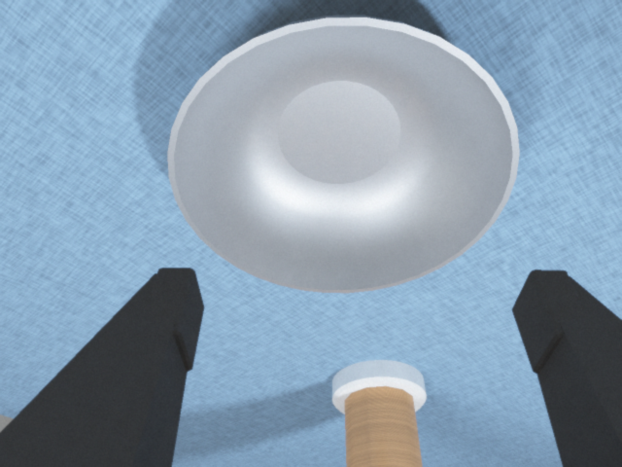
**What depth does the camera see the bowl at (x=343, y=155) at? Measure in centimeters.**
28.5 cm

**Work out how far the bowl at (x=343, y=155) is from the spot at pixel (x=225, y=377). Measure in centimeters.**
29.4 cm

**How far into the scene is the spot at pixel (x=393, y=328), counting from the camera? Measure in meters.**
0.419 m

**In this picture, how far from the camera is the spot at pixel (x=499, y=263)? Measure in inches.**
14.0 in

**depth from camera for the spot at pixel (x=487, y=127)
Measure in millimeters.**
238 mm

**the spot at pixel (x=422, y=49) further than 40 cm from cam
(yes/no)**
No

